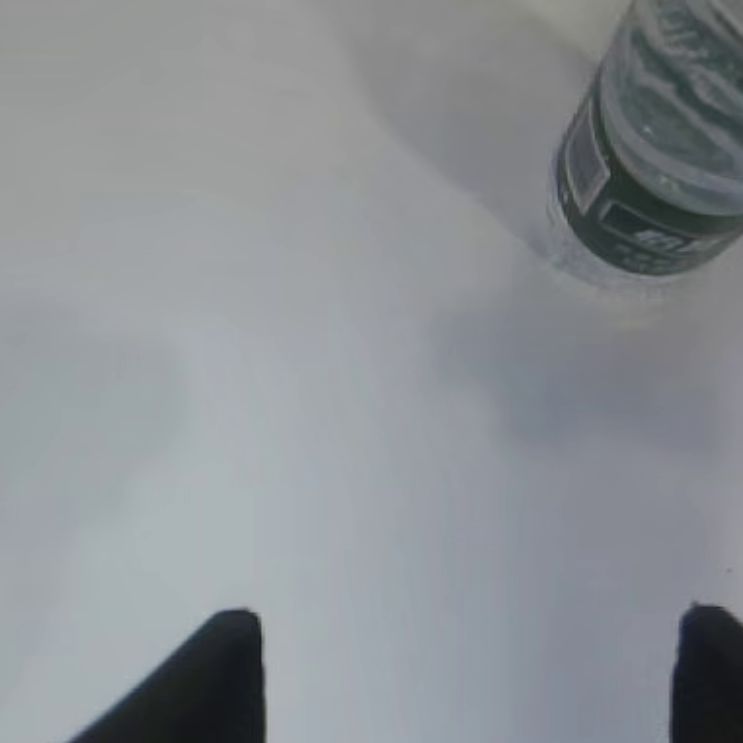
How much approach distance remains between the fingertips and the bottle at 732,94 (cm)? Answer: 10 cm
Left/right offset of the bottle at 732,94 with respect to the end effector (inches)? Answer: right 2 in
